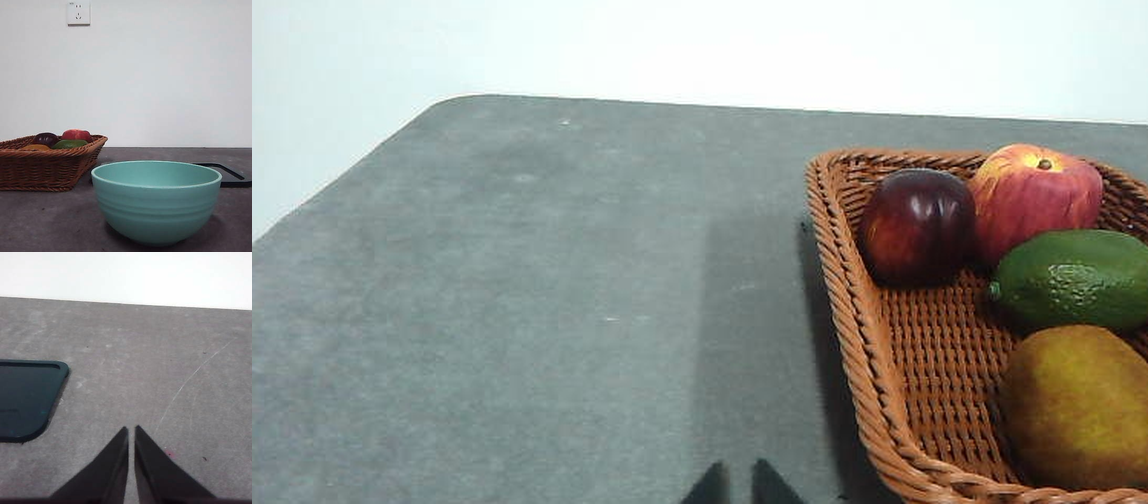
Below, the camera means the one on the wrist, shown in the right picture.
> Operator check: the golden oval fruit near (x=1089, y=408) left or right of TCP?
Right.
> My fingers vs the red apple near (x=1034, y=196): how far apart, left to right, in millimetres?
Right: 152 mm.
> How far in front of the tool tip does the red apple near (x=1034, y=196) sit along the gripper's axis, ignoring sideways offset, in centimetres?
~25.8 cm.
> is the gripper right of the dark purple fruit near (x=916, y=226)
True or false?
False.
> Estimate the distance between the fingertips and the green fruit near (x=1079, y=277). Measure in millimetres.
~261 mm.
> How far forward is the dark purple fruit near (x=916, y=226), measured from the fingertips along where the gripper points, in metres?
~0.252 m.
